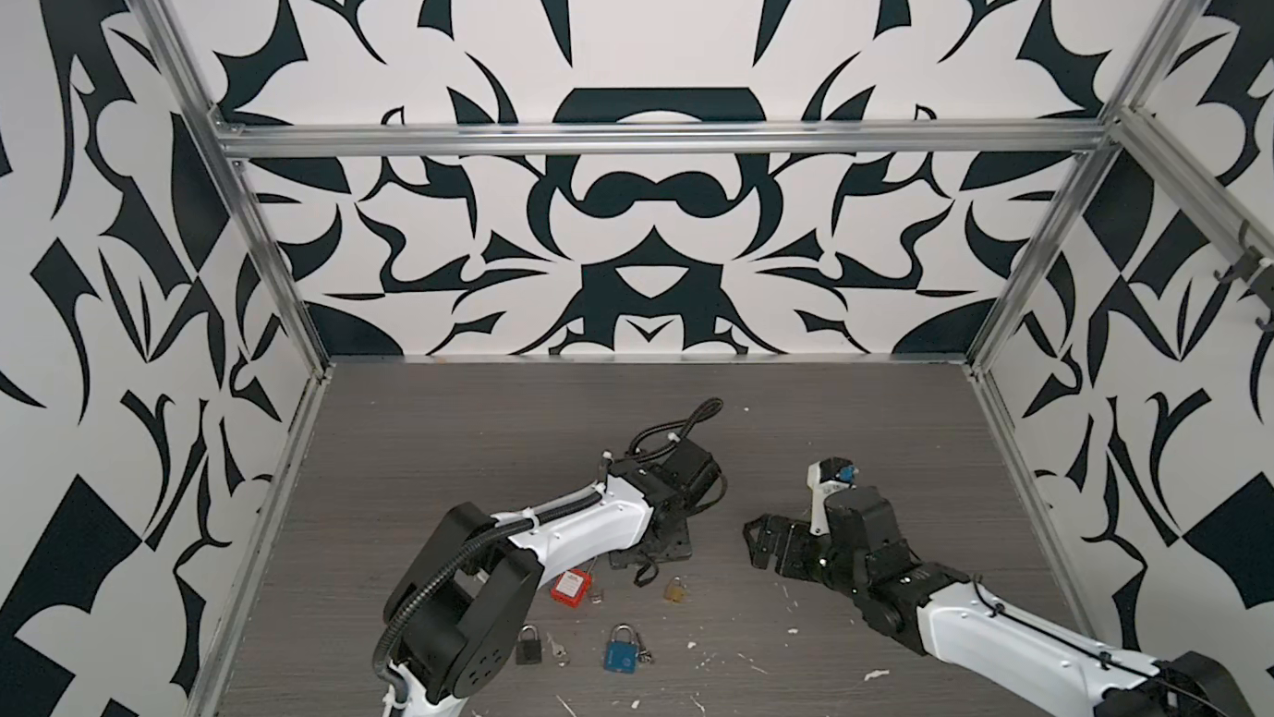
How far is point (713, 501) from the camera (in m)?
0.825
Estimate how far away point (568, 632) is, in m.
0.923
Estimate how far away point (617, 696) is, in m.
0.873
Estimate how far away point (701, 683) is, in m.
0.883
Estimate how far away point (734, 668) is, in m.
0.896
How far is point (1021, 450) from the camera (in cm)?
118.5
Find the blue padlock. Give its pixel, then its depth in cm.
(622, 652), 90.5 cm
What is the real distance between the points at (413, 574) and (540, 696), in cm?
39.2
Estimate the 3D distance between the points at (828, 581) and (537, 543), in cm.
37.1
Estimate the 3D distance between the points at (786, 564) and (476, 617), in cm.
41.0
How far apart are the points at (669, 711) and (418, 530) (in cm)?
46.3
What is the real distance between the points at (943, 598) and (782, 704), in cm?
32.1
